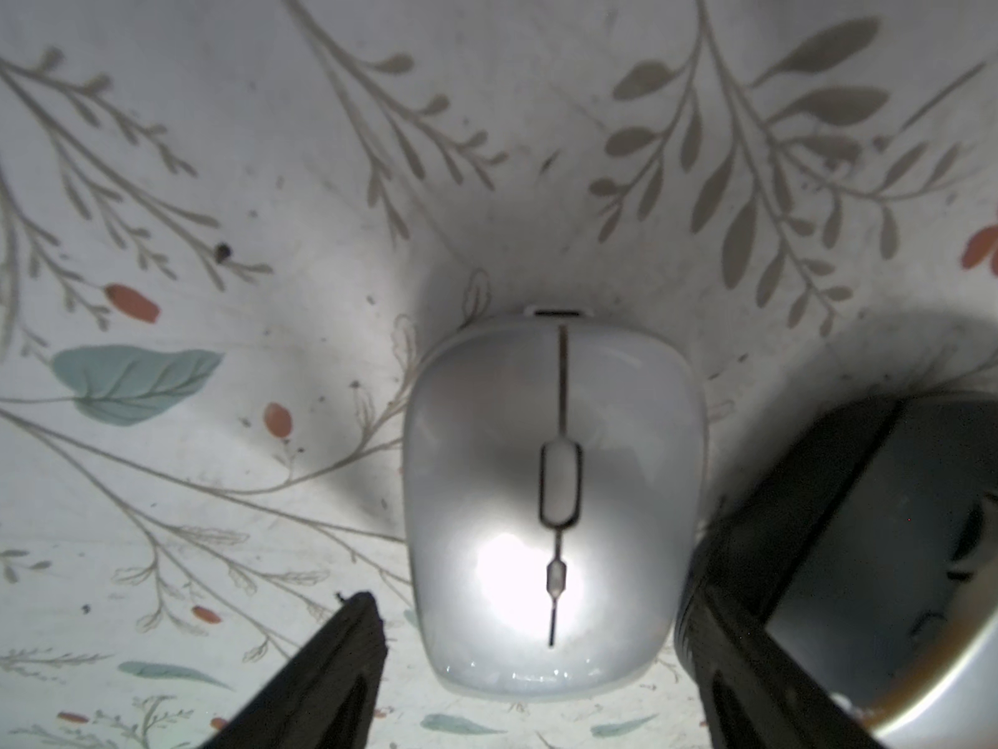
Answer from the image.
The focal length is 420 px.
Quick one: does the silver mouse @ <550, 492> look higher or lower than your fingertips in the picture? Higher.
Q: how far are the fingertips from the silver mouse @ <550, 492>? 4.0 cm.
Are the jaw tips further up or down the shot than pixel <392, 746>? Up.
